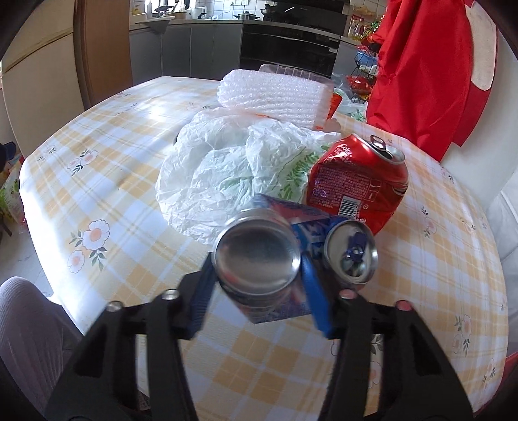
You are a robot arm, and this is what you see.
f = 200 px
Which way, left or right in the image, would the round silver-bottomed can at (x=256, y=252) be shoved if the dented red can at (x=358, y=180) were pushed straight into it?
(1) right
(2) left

2

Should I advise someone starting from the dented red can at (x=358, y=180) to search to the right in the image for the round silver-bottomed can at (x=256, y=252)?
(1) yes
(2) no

2

